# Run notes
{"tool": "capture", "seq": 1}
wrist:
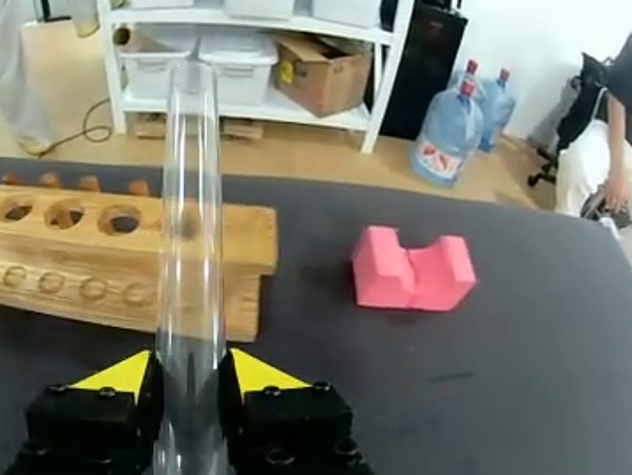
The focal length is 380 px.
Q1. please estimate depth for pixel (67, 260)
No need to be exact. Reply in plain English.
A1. 196 mm.

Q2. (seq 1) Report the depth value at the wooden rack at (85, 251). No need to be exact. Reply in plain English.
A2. Maybe 146 mm.

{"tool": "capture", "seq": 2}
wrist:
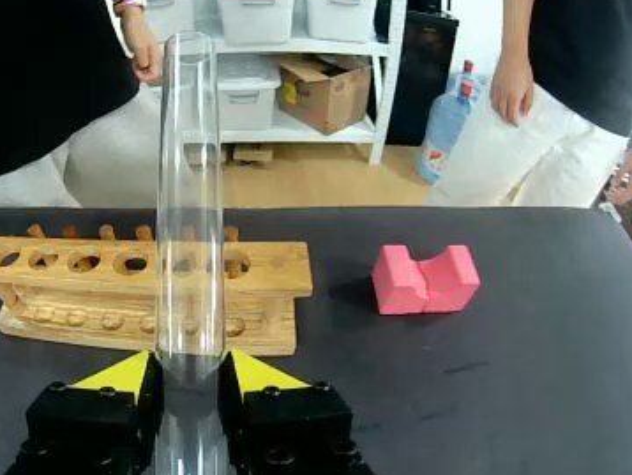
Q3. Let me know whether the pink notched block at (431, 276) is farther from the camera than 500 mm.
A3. no

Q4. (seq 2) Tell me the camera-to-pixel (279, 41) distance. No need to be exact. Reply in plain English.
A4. Maybe 1237 mm.

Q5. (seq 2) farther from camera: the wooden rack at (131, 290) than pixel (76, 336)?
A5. no

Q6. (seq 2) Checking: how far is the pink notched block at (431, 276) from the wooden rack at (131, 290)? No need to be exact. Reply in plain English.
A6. I'd say 236 mm.

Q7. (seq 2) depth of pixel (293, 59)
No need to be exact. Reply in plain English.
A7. Its depth is about 1502 mm.

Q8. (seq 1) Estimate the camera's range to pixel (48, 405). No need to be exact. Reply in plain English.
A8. Maybe 60 mm.

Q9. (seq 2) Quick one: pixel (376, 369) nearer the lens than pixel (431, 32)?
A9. yes

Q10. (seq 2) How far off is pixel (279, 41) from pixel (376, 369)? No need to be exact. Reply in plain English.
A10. About 1273 mm.

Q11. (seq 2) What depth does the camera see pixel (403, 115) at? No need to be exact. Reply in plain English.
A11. Roughly 1760 mm.

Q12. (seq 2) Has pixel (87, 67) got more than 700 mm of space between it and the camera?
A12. no

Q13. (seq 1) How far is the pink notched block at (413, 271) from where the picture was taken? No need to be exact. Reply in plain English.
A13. 272 mm or so.

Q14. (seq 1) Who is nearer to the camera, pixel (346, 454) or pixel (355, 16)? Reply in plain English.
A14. That would be pixel (346, 454).

